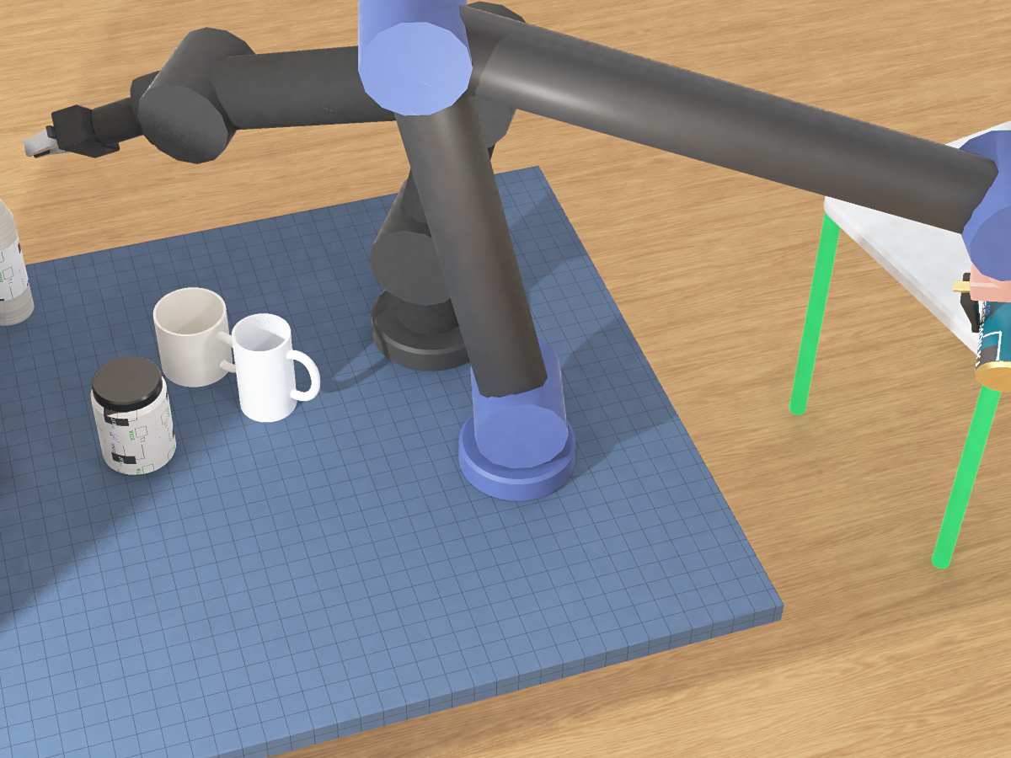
* **sensor-to-mug at pixel [198, 349] distance:** 2.0 m
* **pixel [494, 596] distance to camera:** 1.9 m
* **point-to-point distance the jar at pixel [132, 415]–pixel [82, 608]:** 0.2 m
* **camera-to-pixel [1002, 514] distance:** 2.8 m
* **distance camera to the jar at pixel [132, 415]:** 1.9 m
